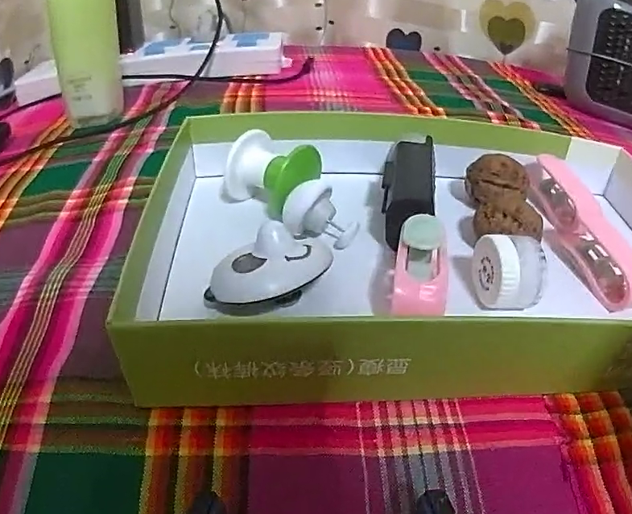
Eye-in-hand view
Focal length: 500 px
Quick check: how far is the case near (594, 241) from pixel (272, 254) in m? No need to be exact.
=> 0.13
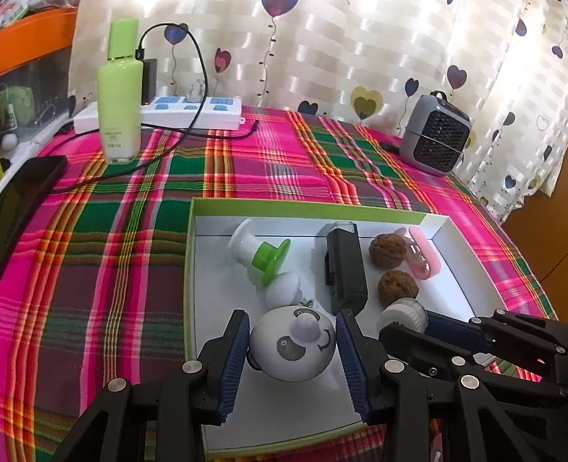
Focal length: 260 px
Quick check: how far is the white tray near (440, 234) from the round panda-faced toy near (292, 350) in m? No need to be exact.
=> 0.22
